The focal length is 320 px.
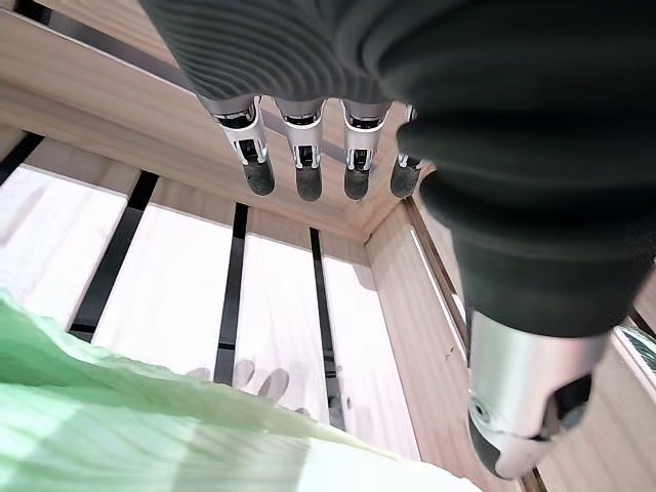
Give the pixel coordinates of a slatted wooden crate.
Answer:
(268, 309)

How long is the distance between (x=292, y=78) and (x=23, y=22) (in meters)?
0.31

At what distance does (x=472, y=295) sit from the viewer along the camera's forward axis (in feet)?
0.25

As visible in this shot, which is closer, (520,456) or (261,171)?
(520,456)

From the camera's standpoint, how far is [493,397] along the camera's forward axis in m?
0.08

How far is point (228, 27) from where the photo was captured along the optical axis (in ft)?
0.22

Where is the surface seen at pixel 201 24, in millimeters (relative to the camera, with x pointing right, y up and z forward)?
(-27, 49, 66)

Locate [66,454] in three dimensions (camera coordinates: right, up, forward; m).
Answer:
(-0.097, -0.068, 0.115)

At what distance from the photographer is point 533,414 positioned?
0.08 m

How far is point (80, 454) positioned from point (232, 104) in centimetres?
13.5

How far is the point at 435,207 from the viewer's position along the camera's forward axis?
0.07m

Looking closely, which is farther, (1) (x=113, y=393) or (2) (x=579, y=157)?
(1) (x=113, y=393)

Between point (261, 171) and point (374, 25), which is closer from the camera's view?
point (374, 25)

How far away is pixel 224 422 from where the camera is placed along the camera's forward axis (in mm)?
150

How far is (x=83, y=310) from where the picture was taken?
211 millimetres

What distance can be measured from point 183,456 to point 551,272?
146 millimetres

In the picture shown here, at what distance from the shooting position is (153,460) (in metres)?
0.12

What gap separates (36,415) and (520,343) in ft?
0.55
